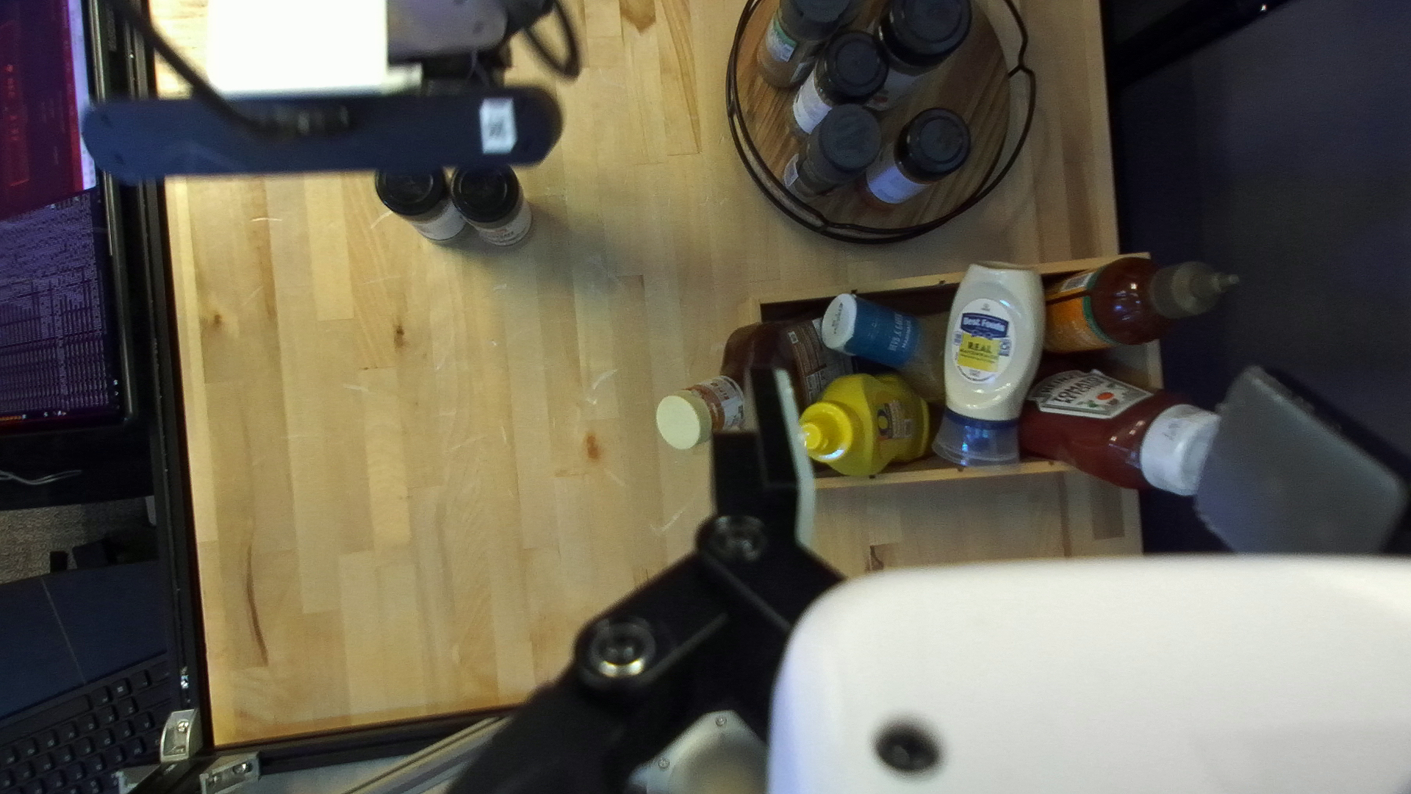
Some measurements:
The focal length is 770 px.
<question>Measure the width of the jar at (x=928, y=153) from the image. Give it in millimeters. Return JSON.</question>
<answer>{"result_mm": 39}</answer>
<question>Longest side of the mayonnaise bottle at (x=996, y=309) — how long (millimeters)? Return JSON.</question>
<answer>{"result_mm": 138}</answer>
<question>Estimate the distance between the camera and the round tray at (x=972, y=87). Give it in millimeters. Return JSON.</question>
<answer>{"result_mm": 625}</answer>
